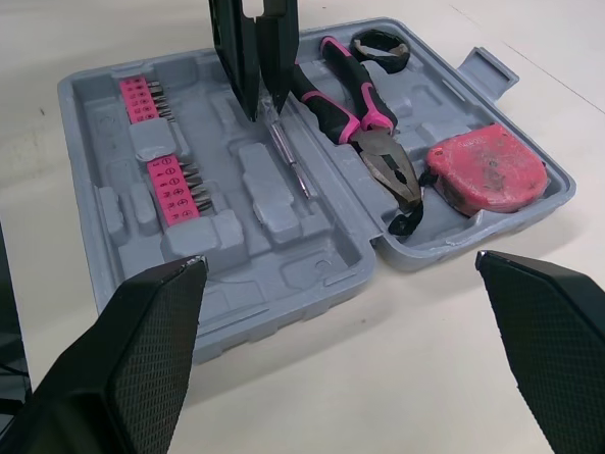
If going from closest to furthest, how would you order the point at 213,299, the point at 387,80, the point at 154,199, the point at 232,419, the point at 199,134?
1. the point at 232,419
2. the point at 213,299
3. the point at 154,199
4. the point at 199,134
5. the point at 387,80

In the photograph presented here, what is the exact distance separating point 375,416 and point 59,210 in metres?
0.184

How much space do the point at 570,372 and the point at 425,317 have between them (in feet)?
0.390

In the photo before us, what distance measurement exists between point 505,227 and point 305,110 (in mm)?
130

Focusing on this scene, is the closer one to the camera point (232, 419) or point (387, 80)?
point (232, 419)

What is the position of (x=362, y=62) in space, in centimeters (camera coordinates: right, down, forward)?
(4.2, -11.5, 28.1)

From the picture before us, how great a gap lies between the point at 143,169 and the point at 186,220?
0.162 ft

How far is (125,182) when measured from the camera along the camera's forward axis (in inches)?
8.27

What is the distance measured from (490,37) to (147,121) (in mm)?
302

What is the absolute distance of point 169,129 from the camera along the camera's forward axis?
223 millimetres

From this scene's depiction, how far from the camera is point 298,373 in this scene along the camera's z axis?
6.48 inches

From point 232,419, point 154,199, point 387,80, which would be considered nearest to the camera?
point 232,419

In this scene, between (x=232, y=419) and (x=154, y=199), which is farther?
(x=154, y=199)

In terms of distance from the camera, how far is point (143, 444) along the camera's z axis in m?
0.064

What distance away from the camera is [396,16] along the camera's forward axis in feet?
1.172

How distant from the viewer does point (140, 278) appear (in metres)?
0.080

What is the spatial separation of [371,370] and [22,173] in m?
0.212

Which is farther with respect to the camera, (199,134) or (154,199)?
(199,134)

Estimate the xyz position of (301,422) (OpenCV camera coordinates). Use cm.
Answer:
(0.0, 7.6, 15.5)

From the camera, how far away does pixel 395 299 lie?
0.619 feet

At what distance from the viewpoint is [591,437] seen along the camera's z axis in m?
0.063

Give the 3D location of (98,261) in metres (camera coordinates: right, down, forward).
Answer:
(-0.090, 0.015, 0.176)

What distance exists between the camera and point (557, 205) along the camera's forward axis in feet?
0.682
